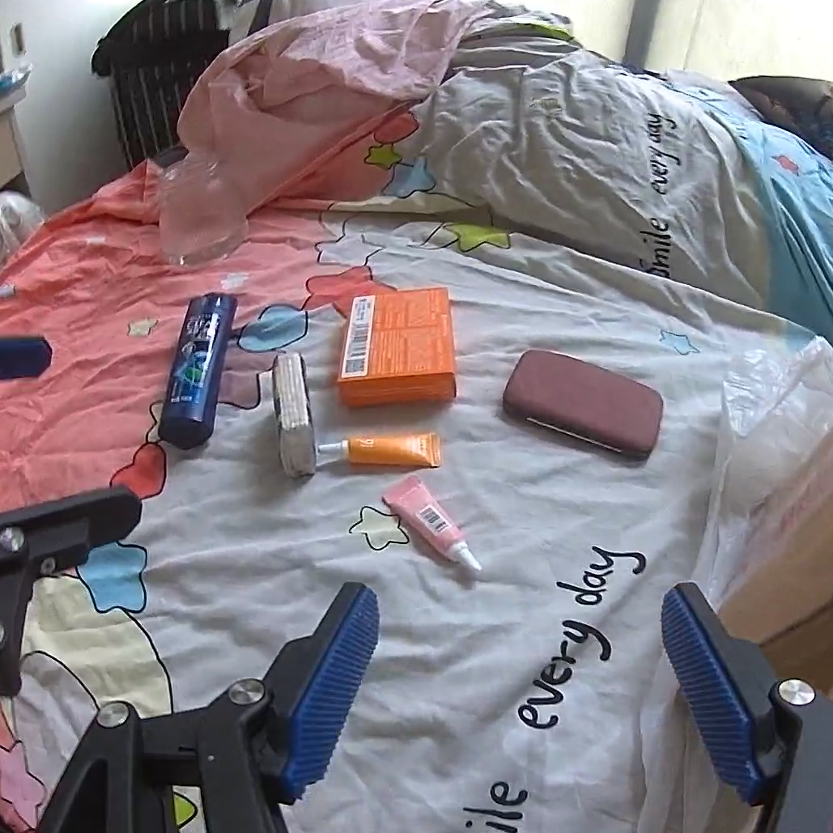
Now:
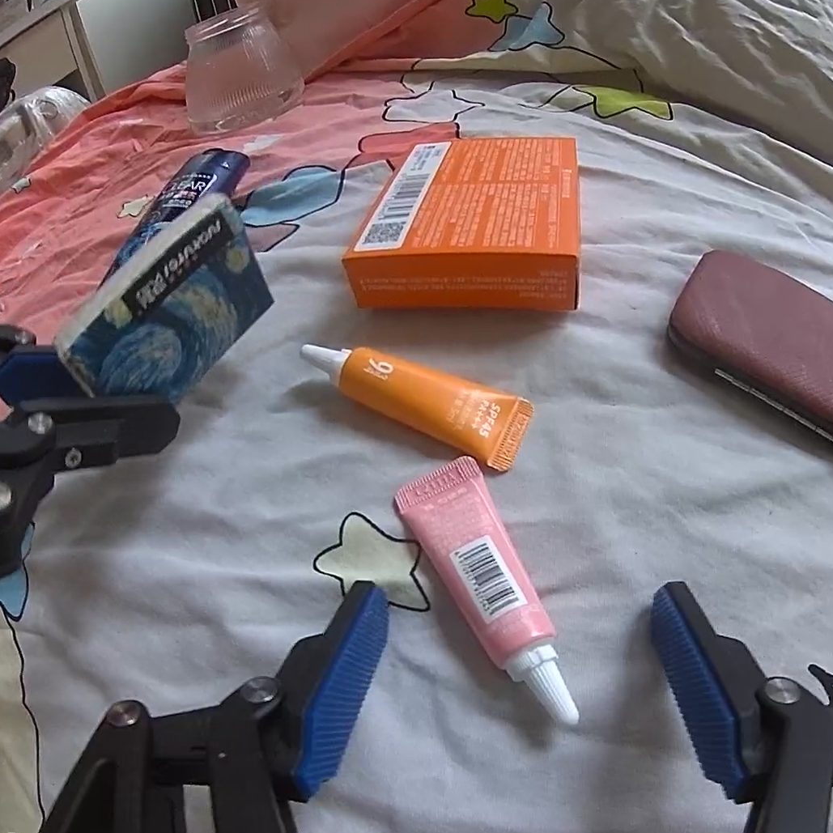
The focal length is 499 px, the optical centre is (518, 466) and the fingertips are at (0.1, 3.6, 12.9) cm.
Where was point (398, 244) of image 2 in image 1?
[364, 372]
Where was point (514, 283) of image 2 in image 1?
[423, 388]
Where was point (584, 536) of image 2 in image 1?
[471, 499]
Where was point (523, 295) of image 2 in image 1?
[428, 393]
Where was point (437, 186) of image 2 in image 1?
[375, 332]
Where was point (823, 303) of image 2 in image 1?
[591, 368]
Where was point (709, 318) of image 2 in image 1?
[523, 392]
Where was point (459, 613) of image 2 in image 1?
[422, 539]
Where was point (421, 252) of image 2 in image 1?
[376, 377]
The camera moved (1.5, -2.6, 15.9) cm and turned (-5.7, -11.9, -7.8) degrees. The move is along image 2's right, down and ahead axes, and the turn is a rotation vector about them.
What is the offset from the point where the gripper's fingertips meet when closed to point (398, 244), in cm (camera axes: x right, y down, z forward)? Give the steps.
Match in image 1: (364, 372)
Lens distortion: noticeable, but triangulation still works here
Corrected for the turn = (364, 372) rotated by (5.7, 11.9, 7.8) degrees = (487, 311)
Parallax in x = 487 - 398 = 89 px
Pixels from centre = 487 - 518 = -31 px
Depth = (focal length · move right - pixels from centre · move ahead) / parallax = (499 · 1.5 - (-31) · 15.9) / 89 = (748.5 - (-492.9)) / 89 = 1241.4 / 89 = 13.9 cm
Right of the camera ≈ -3.7 cm
Down from the camera ≈ -6.8 cm
From the fingertips = (right, down, depth) - fingertips = (-3.7, -6.8, 13.9) - (0.1, 3.6, 12.9) = (-3.8, -10.4, 1.0) cm
Would closing now pinch that exact spot? no
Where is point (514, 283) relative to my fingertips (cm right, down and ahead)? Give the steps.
Match in image 1: (423, 388)
Lens distortion: too large to triangulate
Estimated depth ≈ 14.9 cm
Right of the camera ≈ -0.1 cm
Down from the camera ≈ -5.7 cm
From the fingertips = (right, down, depth) - fingertips = (-0.1, -5.7, 14.9) - (0.1, 3.6, 12.9) = (-0.2, -9.3, 2.0) cm
Would closing now pinch that exact spot? no
